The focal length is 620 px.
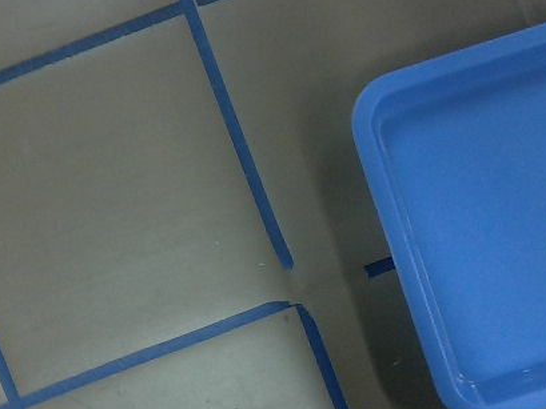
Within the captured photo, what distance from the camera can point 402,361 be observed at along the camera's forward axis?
0.47 meters

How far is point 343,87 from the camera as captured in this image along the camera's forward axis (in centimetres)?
47.6

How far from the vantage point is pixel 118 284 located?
47.9cm

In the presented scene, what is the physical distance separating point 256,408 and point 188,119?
231 millimetres

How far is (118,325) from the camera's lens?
1.570 ft

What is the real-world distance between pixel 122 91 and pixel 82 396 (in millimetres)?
241

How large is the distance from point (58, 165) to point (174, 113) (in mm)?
99

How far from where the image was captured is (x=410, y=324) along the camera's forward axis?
1.547 ft

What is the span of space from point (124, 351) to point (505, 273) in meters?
0.30

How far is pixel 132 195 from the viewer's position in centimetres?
47.9

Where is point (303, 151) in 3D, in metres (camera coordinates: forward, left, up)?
(0.476, -0.024, 0.041)

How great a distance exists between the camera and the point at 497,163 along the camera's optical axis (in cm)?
46.9

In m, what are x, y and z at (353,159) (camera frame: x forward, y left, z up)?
(0.475, -0.061, 0.035)

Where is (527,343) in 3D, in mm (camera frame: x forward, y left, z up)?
(466, -194, -106)

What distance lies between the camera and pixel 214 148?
47.8 cm

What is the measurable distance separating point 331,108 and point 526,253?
185 mm

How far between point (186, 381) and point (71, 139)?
0.21m

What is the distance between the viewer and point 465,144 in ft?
1.54
